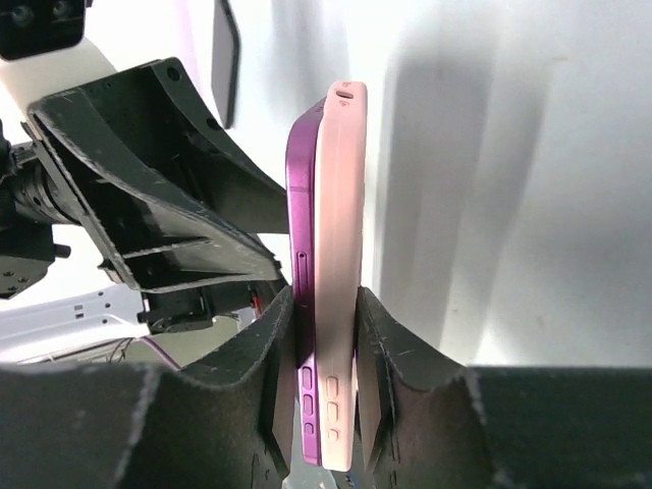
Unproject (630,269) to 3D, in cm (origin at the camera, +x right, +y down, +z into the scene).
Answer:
(7.0, 0.5, 9.2)

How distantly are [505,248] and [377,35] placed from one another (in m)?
0.104

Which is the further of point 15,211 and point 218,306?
point 218,306

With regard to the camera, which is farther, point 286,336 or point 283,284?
point 283,284

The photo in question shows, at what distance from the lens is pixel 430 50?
0.138 m

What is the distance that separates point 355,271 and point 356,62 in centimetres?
12.4

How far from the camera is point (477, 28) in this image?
0.117 m

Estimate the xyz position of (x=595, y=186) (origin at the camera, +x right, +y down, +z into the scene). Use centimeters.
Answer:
(6.4, -1.5, 9.5)

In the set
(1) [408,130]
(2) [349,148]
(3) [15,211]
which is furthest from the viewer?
(3) [15,211]

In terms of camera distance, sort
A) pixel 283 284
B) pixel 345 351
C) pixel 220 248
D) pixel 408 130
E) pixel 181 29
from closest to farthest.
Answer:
pixel 345 351, pixel 408 130, pixel 220 248, pixel 283 284, pixel 181 29

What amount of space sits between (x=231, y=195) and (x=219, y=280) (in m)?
0.052

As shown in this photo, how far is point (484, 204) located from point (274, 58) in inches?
8.90

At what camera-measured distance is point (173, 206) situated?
0.182 m

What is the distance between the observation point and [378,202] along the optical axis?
0.196 metres

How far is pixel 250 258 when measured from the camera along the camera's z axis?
18.7 cm

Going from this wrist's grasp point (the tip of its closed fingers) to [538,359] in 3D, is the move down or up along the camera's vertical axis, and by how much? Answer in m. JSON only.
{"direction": "down", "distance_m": 0.018}

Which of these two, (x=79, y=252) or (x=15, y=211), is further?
(x=79, y=252)

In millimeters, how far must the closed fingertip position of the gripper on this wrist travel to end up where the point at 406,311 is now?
61

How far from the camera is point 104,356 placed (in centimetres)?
83.0

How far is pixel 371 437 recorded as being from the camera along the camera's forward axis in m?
0.091

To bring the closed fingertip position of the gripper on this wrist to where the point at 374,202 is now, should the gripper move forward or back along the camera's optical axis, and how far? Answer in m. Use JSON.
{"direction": "forward", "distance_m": 0.052}

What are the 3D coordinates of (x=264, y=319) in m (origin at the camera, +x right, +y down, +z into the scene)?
(-0.018, 0.019, 0.107)

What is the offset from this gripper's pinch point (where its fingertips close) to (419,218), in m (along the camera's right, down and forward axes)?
(0.038, -0.029, 0.018)

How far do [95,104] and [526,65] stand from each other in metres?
0.183

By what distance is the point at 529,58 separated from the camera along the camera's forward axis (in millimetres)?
104

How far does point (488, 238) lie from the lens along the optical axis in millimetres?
133

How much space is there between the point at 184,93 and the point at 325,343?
168 mm
